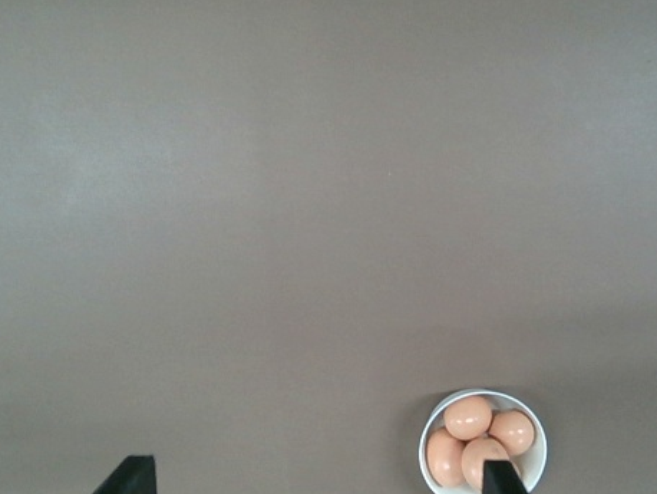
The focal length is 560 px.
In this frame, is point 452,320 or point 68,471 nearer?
point 452,320

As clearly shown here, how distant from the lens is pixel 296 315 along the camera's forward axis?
54.8 centimetres

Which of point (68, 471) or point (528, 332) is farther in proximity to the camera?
point (68, 471)

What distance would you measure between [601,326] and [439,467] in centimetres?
21.0

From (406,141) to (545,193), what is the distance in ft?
0.468

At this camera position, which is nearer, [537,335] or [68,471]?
[537,335]

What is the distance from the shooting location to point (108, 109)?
1.800 feet

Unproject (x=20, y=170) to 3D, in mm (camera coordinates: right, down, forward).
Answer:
(-299, -74, 558)

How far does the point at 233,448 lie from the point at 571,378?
0.347 m

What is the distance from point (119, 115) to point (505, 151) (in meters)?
0.371

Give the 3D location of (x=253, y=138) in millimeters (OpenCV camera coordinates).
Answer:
(-71, -103, 541)

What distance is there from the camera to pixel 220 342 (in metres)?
0.555

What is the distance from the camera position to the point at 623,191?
0.519 meters

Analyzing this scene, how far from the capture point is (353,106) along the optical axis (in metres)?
0.532

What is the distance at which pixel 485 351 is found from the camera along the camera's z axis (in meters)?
0.537

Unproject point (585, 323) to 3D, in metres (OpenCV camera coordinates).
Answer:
(0.253, 0.076, 0.528)

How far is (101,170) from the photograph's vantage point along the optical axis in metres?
0.553

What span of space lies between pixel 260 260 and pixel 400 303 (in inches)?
5.65

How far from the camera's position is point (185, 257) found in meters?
0.552

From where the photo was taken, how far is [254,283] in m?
0.549

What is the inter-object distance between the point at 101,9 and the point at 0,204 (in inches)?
8.37
